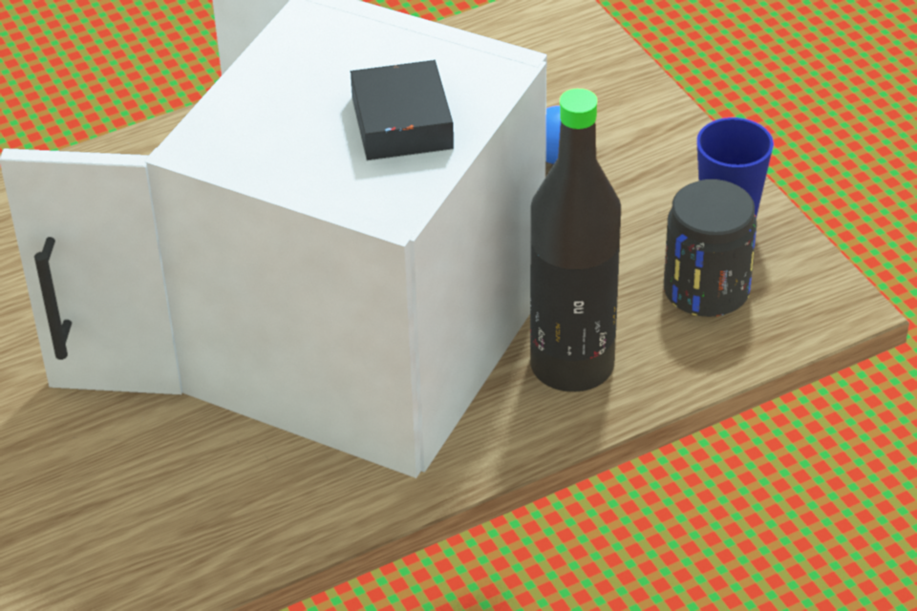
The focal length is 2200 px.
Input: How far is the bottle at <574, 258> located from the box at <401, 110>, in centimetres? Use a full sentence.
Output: A straight line from the bottle at <574, 258> to the box at <401, 110> would be 20 centimeters long.
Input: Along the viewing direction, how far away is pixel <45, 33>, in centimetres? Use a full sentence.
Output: Looking through the camera, pixel <45, 33> is about 368 centimeters away.
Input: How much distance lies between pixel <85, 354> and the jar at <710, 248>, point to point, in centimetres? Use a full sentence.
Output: Pixel <85, 354> and the jar at <710, 248> are 56 centimeters apart.
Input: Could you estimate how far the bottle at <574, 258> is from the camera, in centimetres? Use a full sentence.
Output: From where the picture was taken, the bottle at <574, 258> is about 183 centimeters away.
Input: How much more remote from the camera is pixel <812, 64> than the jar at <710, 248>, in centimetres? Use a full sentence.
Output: With the jar at <710, 248> set to zero depth, pixel <812, 64> sits at 164 centimeters.
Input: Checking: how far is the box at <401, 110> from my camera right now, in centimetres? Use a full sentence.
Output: Seen from the camera, the box at <401, 110> lies at a depth of 176 centimeters.
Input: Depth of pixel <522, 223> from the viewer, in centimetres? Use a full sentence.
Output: The estimated depth of pixel <522, 223> from the camera is 192 centimeters.
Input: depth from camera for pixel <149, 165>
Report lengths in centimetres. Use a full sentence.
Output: Pixel <149, 165> has a depth from the camera of 177 centimeters.
